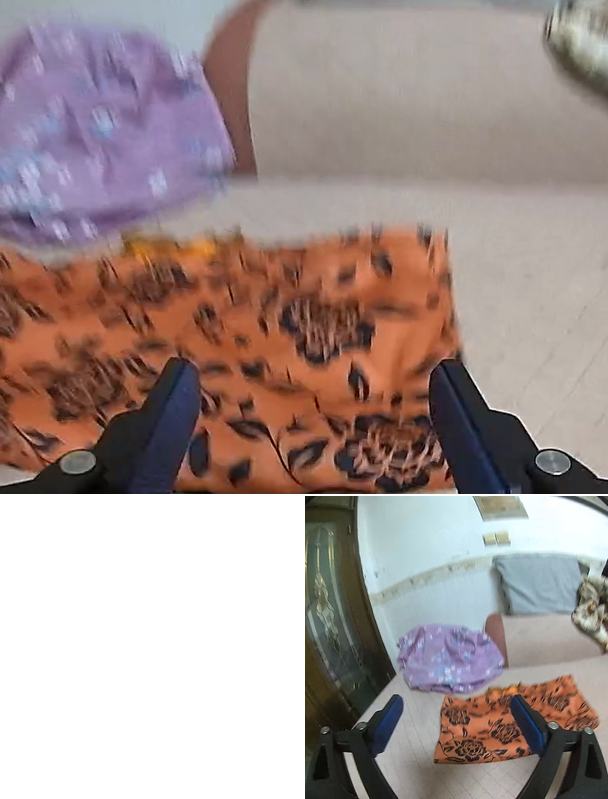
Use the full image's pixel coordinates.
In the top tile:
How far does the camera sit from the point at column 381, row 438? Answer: 302 millimeters.
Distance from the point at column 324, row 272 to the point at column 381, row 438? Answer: 166 millimeters.
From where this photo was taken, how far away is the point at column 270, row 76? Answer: 630 millimeters.
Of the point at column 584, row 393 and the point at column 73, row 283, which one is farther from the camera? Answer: The point at column 73, row 283.
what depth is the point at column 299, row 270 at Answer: 436 millimeters.
